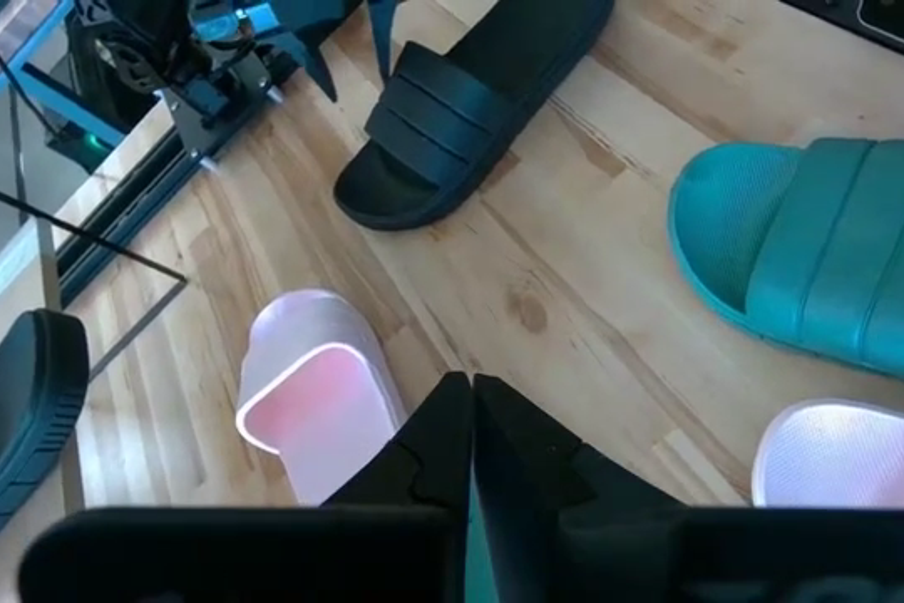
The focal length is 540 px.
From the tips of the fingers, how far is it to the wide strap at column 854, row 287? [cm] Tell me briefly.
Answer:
About 20.4 cm.
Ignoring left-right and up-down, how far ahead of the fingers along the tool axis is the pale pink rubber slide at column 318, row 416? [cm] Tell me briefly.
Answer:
21.6 cm more.
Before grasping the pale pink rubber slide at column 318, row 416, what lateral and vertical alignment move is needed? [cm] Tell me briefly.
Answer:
Approximately 8.4 cm left and 13.5 cm down.
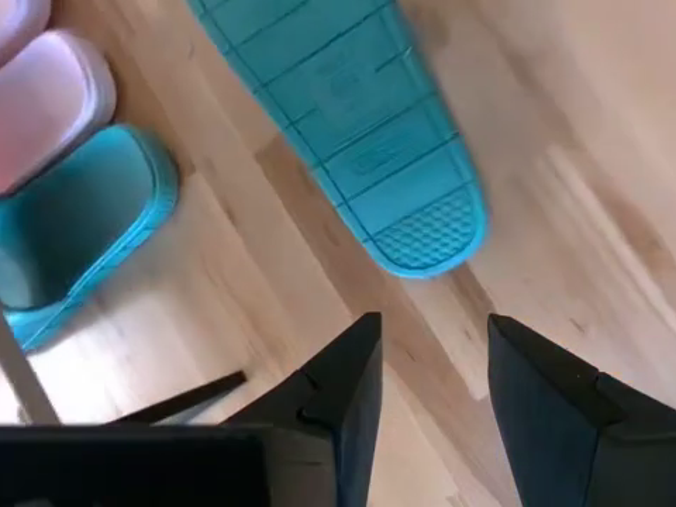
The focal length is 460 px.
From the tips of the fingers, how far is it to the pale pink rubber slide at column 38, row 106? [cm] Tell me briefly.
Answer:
About 39.3 cm.
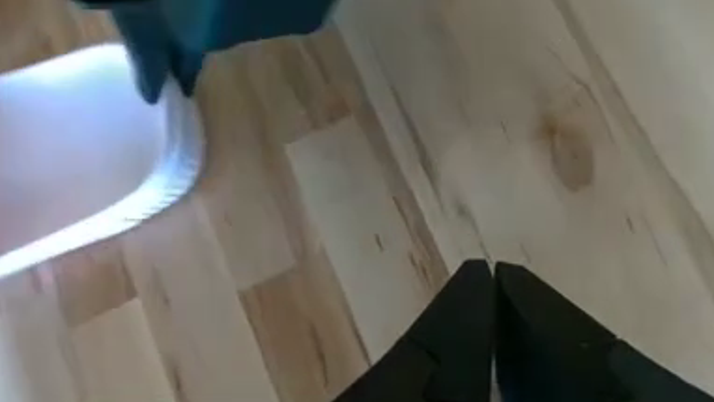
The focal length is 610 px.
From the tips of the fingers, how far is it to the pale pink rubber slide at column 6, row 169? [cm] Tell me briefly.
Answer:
About 28.2 cm.
